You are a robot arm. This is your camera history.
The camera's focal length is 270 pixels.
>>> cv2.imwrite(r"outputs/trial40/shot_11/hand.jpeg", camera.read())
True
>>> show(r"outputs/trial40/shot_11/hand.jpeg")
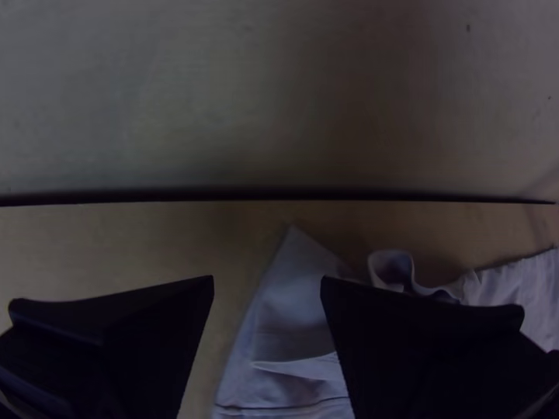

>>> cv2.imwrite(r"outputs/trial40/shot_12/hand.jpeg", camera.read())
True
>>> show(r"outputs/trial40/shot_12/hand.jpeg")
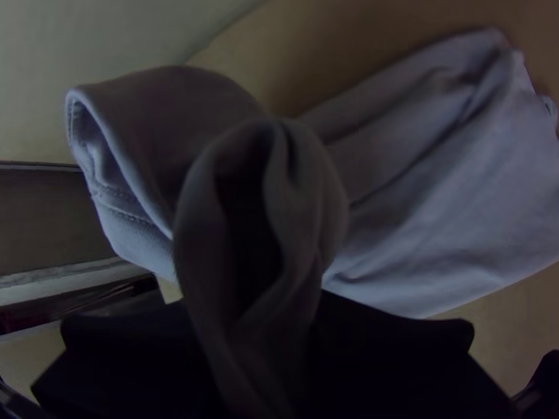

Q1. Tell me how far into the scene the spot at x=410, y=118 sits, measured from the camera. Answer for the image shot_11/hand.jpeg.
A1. 14.7 cm

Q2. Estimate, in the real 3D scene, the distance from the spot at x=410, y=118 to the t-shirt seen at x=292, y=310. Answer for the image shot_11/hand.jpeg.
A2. 13.3 cm

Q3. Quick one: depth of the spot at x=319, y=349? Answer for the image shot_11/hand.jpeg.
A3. 11.8 cm

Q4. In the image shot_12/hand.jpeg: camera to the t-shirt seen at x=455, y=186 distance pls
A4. 19.3 cm

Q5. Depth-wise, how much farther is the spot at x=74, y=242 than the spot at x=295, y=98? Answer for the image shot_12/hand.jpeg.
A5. 17.2 cm

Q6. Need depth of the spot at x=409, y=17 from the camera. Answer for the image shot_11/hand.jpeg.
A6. 8.5 cm

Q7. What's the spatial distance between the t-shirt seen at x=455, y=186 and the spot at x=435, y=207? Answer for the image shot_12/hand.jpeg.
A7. 2.6 cm

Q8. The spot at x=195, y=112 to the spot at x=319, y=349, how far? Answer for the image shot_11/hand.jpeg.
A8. 13.2 cm

